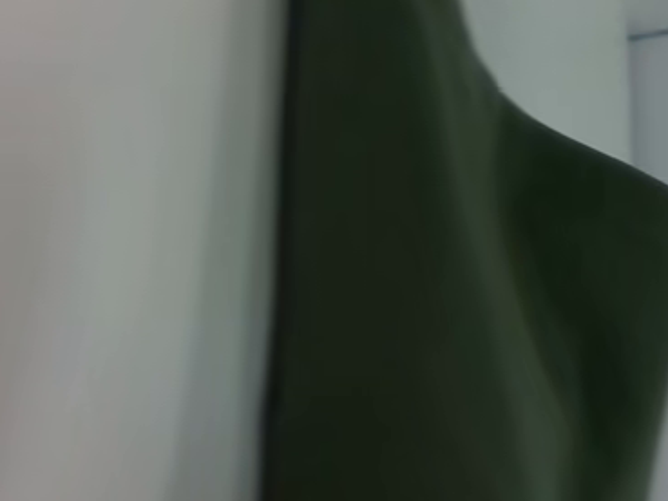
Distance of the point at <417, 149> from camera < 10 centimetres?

nope

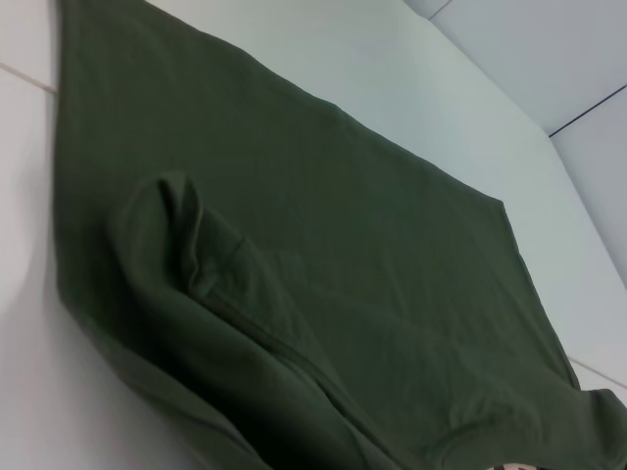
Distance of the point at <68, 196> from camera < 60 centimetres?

yep

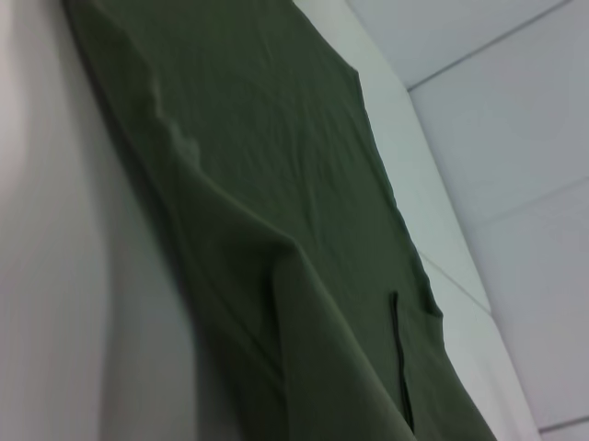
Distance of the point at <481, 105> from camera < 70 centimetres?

nope

